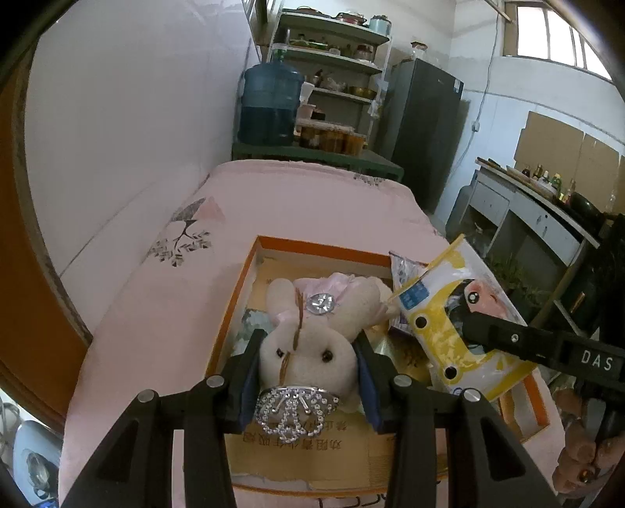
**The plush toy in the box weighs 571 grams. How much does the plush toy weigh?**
571 grams

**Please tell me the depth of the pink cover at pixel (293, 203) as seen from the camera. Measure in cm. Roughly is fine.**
approx. 42 cm

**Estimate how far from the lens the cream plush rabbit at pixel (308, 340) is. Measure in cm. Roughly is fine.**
approx. 9 cm

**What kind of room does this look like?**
It looks like a home kitchen with shelves, a fridge and a counter.

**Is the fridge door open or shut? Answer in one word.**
Shut

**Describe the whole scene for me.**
A black gripper is reaching over a pale plush toy with a sparkly silver ornament, in an open box on a pink cloth. A hand-held black gripper marked DAS is at the right, by a yellow and white packet. Behind them are shelves with jars and pots, a big blue water bottle, a dark fridge and a counter.

